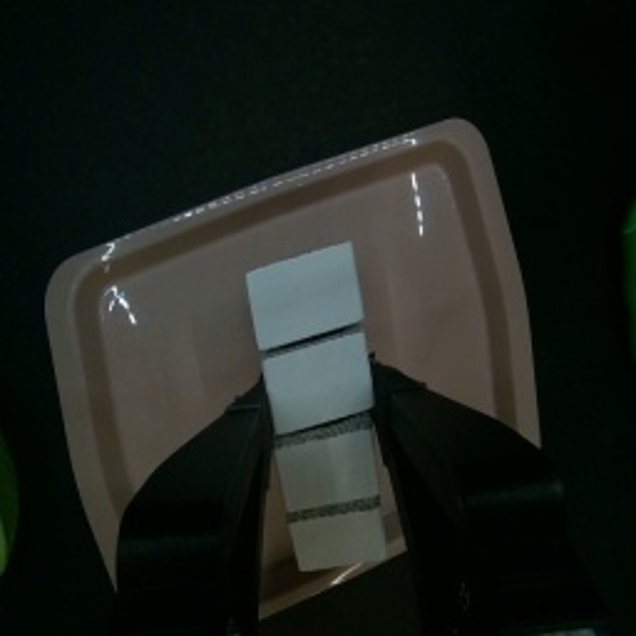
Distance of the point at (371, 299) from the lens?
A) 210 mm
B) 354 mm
A
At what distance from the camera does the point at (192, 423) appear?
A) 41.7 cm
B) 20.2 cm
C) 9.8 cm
B
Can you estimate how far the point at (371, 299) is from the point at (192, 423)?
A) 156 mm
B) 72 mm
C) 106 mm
C
